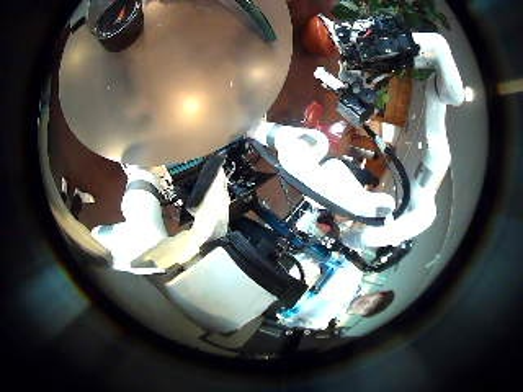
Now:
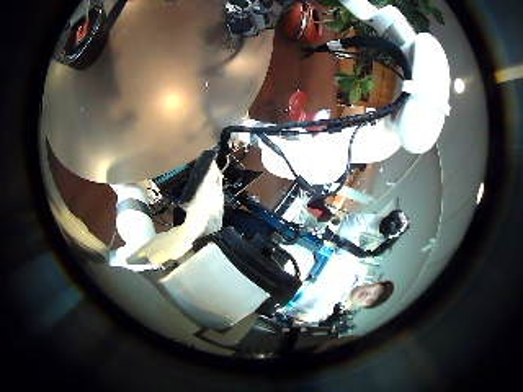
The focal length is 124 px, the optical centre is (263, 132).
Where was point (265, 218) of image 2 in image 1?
[274, 224]
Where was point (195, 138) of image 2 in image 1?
[215, 131]
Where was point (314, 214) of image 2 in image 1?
[323, 230]
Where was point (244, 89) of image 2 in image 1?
[264, 92]
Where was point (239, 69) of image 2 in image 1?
[261, 73]
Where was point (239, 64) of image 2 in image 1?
[261, 69]
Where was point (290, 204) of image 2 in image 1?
[299, 217]
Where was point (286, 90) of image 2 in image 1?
[301, 103]
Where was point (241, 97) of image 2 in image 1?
[261, 99]
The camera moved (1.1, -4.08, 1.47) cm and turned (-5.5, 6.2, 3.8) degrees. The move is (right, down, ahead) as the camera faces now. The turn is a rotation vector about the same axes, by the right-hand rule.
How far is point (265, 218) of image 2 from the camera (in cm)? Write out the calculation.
In image 1: (274, 224)
Lens distortion: too large to triangulate
Estimated depth ≈ 69.3 cm
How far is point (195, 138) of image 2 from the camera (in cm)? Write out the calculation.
In image 1: (215, 131)
Lens distortion: too large to triangulate
Estimated depth ≈ 32.6 cm
